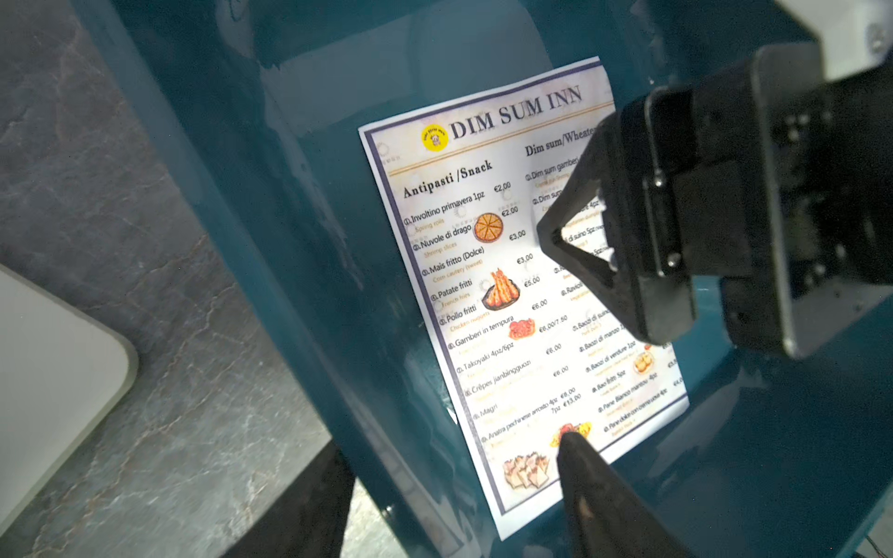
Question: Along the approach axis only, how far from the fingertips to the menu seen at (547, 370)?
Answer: 0.072 m from the fingertips.

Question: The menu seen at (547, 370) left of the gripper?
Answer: No

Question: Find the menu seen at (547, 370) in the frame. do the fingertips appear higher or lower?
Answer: In the frame, the fingertips appear lower than the menu seen at (547, 370).

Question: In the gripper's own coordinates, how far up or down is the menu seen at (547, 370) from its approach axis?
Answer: It's 0.036 m down.

